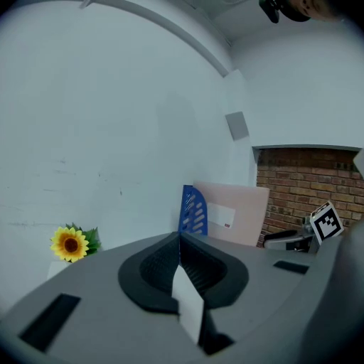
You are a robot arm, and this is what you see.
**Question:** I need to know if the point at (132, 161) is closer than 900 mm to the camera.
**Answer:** Yes

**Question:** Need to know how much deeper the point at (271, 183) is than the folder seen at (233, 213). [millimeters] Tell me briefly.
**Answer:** 510 mm behind.

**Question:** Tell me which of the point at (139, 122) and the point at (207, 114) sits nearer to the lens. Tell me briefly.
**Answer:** The point at (139, 122) is nearer the lens.

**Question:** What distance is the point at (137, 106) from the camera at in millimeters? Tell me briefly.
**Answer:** That's 342 mm.

